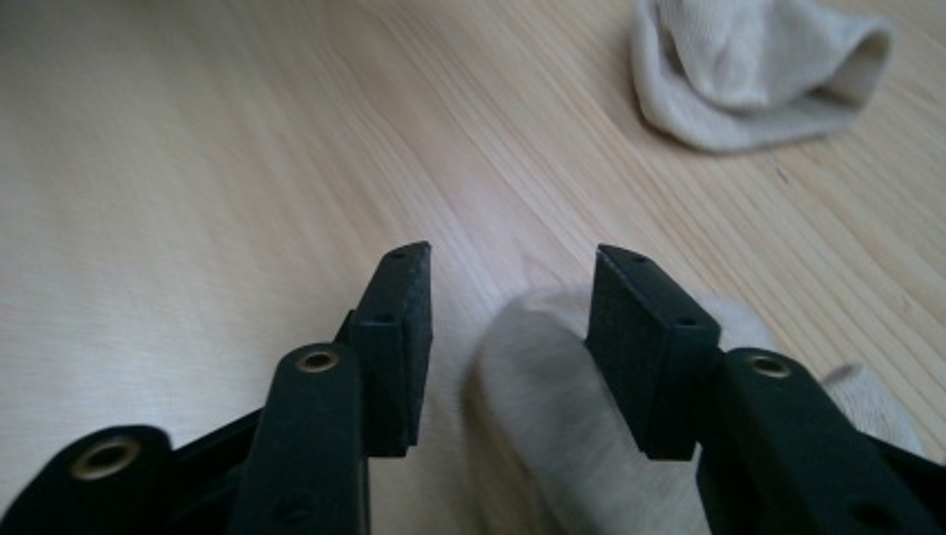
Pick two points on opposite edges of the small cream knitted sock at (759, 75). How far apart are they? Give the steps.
Actual size ≈ 8.4 cm
Edges: (634, 75), (877, 75)
Size in the image = 877 − 634 = 243 px
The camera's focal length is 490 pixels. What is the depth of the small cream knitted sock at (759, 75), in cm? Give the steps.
Depth = focal length × actual size / size in the image = 490 × 8.4 / 243 = 16.9 cm
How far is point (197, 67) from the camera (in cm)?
15.1
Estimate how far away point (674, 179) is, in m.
0.17
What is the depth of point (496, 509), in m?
0.11
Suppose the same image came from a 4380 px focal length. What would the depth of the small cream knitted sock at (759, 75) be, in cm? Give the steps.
Depth = focal length × actual size / size in the image = 4380 × 8.4 / 243 = 151.4 cm
